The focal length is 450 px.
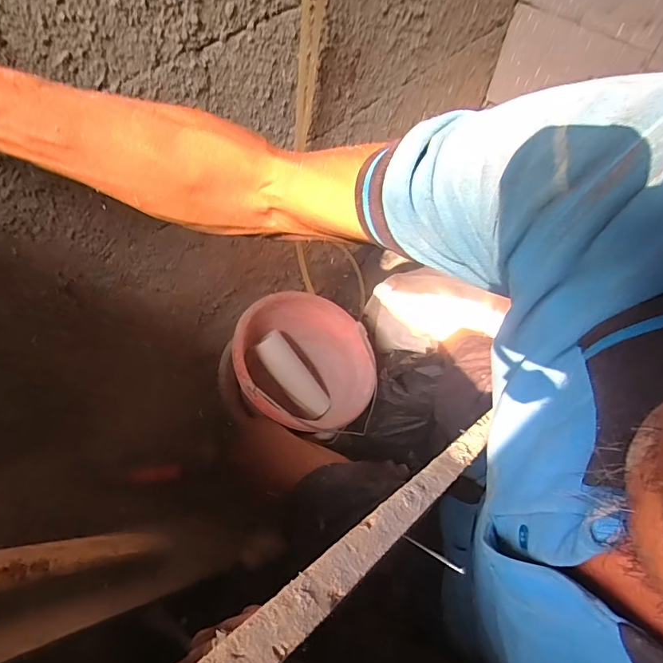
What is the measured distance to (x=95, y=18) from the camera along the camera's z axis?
1.466 feet

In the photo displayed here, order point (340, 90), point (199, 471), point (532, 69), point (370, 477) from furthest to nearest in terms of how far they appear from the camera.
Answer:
point (532, 69)
point (199, 471)
point (340, 90)
point (370, 477)

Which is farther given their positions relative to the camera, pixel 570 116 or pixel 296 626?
pixel 570 116

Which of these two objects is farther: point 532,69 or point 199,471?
point 532,69

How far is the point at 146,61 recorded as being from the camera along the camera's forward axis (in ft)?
1.661

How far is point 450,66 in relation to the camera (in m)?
0.969

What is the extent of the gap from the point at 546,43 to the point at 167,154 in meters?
1.082

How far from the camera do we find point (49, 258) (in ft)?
1.811

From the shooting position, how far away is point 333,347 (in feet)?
2.717

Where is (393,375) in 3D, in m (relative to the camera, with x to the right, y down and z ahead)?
(0.110, 0.083, 0.815)

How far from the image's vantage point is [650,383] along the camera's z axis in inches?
6.95

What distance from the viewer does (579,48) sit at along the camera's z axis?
1010 mm

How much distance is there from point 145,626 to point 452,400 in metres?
0.596

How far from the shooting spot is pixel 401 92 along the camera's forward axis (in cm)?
89.7

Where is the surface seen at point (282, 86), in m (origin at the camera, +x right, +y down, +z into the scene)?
(-0.074, -0.351, 0.670)

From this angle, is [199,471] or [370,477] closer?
[370,477]

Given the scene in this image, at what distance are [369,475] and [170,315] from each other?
0.457m

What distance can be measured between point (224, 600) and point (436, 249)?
694mm

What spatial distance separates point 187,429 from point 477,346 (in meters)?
0.575

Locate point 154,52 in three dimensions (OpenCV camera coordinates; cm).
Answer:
(-19.8, -30.8, 50.8)

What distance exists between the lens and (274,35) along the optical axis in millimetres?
610

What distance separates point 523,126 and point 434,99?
0.926 metres

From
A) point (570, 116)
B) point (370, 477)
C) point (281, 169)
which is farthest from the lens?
point (370, 477)
